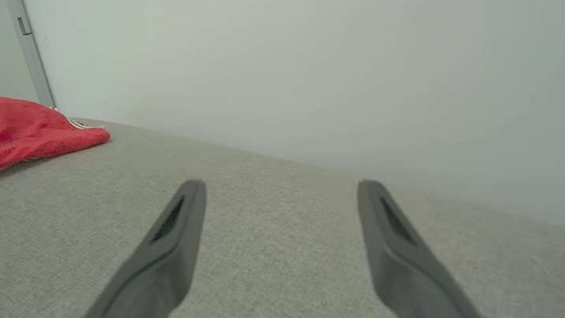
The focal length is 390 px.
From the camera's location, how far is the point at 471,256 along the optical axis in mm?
264

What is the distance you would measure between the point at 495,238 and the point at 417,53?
0.261 m

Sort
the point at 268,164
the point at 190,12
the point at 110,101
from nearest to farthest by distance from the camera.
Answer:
the point at 268,164
the point at 190,12
the point at 110,101

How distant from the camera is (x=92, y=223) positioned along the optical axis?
0.965 feet

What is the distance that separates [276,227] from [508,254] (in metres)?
0.165

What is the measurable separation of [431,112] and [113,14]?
0.567 metres

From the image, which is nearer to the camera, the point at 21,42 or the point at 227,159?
the point at 227,159

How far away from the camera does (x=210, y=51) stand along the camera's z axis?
2.026ft

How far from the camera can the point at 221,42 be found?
60.0 centimetres

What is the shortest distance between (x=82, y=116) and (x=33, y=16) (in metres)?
0.227

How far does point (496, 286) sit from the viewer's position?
234 mm

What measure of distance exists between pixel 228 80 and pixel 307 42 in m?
0.154

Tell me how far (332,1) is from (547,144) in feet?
1.008

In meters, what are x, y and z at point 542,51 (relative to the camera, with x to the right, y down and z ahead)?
(0.276, -0.114, 0.409)

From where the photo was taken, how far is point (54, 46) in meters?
0.811

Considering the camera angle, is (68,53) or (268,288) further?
(68,53)

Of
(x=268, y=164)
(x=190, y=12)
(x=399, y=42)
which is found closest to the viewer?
(x=268, y=164)

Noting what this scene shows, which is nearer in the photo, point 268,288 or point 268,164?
point 268,288

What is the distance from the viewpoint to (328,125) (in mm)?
565

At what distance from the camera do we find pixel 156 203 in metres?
0.320

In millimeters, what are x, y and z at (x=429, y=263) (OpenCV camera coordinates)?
(29, 21, 76)

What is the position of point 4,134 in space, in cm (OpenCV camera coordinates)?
(-30.1, -2.6, 40.5)

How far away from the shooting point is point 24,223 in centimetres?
29.7
